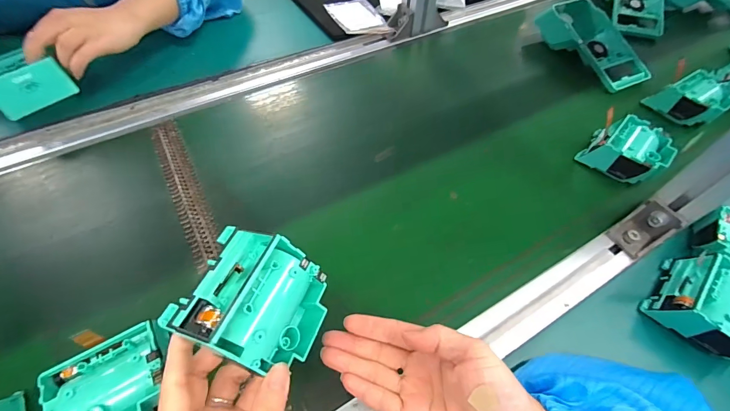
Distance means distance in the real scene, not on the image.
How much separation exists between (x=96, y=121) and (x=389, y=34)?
44.2 centimetres

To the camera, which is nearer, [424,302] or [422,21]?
[424,302]

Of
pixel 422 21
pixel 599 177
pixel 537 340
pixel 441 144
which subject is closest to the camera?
pixel 537 340

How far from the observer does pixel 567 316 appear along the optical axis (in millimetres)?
313

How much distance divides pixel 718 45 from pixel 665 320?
74.4 centimetres

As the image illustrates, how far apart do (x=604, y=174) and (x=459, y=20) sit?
1.252ft

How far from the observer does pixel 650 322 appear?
30.8cm

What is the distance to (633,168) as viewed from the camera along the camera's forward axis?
1.263ft

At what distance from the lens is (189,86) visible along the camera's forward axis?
48.3cm

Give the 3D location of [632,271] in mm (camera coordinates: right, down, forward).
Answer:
(261, 64, 337)

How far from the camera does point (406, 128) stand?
1.736ft

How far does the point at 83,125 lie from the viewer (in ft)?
1.448

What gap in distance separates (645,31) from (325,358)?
0.769 metres

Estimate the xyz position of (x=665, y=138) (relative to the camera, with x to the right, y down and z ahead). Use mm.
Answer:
(351, -78, 405)

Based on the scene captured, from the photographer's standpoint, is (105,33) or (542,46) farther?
(542,46)

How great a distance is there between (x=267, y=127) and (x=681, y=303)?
1.588 feet

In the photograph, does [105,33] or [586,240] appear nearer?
[586,240]

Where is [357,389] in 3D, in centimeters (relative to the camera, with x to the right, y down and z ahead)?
(-0.5, 12.3, 23.2)

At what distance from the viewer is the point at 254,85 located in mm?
502

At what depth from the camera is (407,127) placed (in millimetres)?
530

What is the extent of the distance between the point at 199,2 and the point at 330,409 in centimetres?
56.8

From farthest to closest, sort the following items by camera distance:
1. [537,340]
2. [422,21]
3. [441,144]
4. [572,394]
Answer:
[422,21] > [441,144] > [537,340] > [572,394]

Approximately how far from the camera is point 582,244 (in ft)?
1.188
